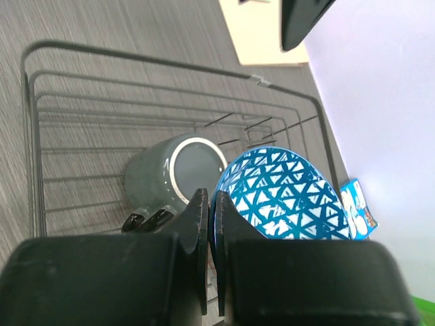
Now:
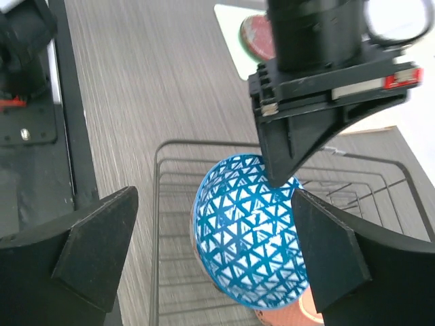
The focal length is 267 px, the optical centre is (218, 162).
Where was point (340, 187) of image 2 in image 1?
[259, 122]
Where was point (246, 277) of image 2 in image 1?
hidden
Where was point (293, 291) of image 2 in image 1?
hidden
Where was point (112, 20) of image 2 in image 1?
out of view
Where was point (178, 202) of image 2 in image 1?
[69, 134]
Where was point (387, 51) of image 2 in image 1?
out of view
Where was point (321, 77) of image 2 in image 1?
out of view
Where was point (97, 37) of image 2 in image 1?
out of view
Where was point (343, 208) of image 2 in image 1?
[259, 143]
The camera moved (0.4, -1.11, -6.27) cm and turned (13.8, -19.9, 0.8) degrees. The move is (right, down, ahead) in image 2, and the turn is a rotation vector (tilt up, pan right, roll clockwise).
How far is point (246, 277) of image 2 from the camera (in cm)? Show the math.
Match in image 1: hidden, so can't triangulate
Depth ≈ 21.7 cm
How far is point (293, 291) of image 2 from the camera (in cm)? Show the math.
Match in image 1: hidden, so can't triangulate
Depth ≈ 21.0 cm
